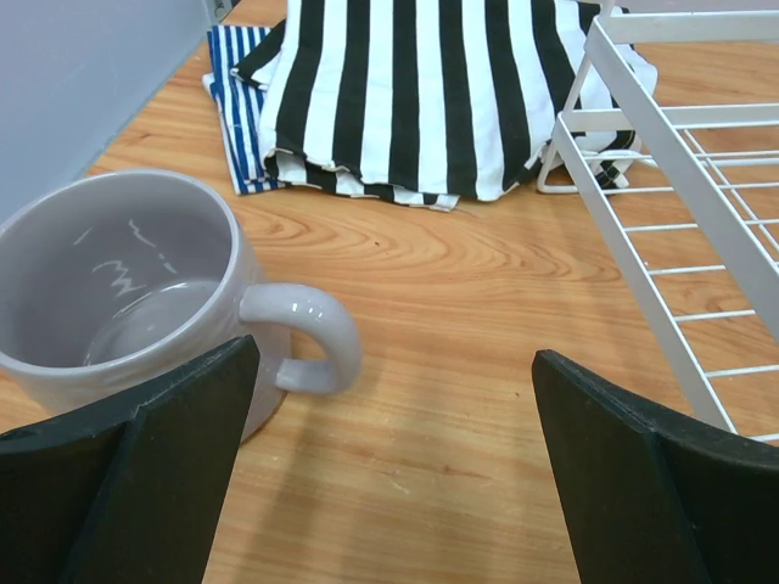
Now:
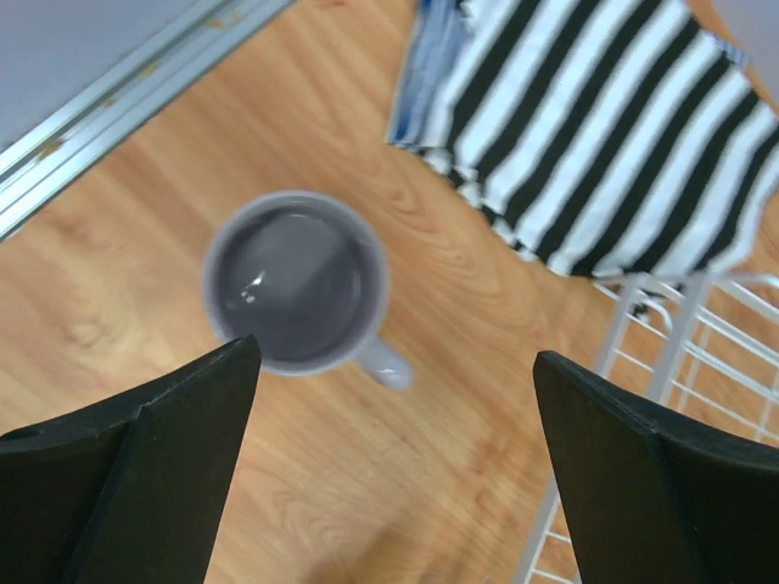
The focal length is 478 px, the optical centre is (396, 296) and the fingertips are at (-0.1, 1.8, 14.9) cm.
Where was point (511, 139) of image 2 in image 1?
[356, 126]
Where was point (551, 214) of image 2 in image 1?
[446, 157]
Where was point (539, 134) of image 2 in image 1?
[382, 110]
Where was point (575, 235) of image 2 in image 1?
[480, 158]
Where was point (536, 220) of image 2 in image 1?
[432, 170]
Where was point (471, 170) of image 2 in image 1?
[330, 163]
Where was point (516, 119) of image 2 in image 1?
[350, 110]
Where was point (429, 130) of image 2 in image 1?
[262, 149]
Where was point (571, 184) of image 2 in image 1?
[445, 126]
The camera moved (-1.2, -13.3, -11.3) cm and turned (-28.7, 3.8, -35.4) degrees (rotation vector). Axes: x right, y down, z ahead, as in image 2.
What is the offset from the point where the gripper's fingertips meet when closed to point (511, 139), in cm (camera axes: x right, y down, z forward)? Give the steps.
Same point in image 1: (356, 126)
Lens distortion: small
Without the rotation = (356, 126) rotated by (28.7, -3.8, 35.4) degrees = (545, -218)
Disparity in y = -218 - 139 = -357 px
Pixels from centre = -218 - 296 = -514 px
Depth = (focal length × move down - pixels from centre × move ahead) / disparity = (478 × (-13.3) - (-514) × (-11.3)) / (-357) = (-6357.4 - 5808.2) / (-357) = -12165.6 / (-357) = 34.1 cm
Right of the camera = (x - centre x) × depth / focal length = (511 - 396) × 34.1 / 478 = 8.2 cm
Down from the camera = (y - centre y) × depth / focal length = (139 - 296) × 34.1 / 478 = -11.2 cm
Offset = (right, down, depth) - fingertips = (8.2, -11.2, 34.1) - (-0.1, 1.8, 14.9) = (8.3, -13.0, 19.2) cm
Is that point where the fingertips would close? no
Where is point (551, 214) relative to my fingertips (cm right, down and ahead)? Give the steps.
Same point in image 1: (446, 157)
Lens distortion: small
Without the rotation = (446, 157) rotated by (28.7, -3.8, 35.4) degrees = (605, -84)
Disparity in y = -84 - 214 = -298 px
Pixels from centre = -84 - 296 = -380 px
Depth = (focal length × move down - pixels from centre × move ahead) / disparity = (478 × (-13.3) - (-380) × (-11.3)) / (-298) = (-6357.4 - 4294) / (-298) = -10651.4 / (-298) = 35.7 cm
Right of the camera = (x - centre x) × depth / focal length = (551 - 396) × 35.7 / 478 = 11.6 cm
Down from the camera = (y - centre y) × depth / focal length = (214 - 296) × 35.7 / 478 = -6.1 cm
Offset = (right, down, depth) - fingertips = (11.6, -6.1, 35.7) - (-0.1, 1.8, 14.9) = (11.7, -7.9, 20.8) cm
Is that point where the fingertips would close? no
